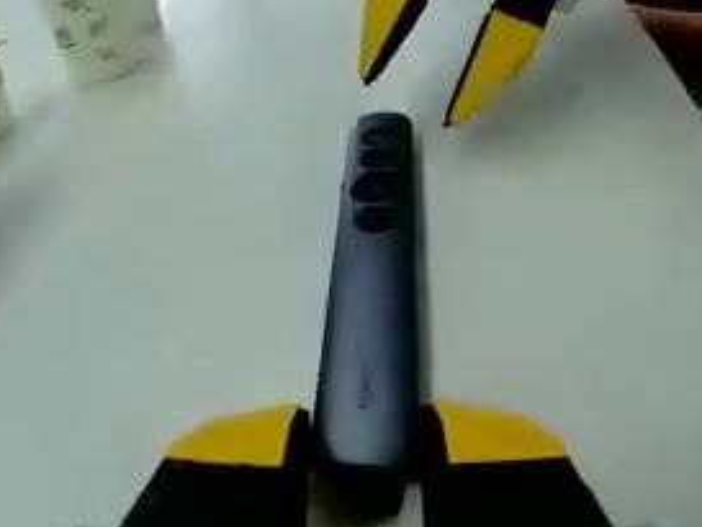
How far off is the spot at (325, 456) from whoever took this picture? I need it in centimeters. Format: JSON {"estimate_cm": 11.9}
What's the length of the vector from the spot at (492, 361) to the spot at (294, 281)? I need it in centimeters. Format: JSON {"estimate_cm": 6.8}
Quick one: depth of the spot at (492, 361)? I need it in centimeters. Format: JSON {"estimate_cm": 14.6}
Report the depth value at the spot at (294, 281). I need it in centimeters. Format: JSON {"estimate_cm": 17.6}
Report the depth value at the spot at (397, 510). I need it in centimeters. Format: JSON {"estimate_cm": 11.8}
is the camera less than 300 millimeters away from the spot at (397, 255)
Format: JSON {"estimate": true}
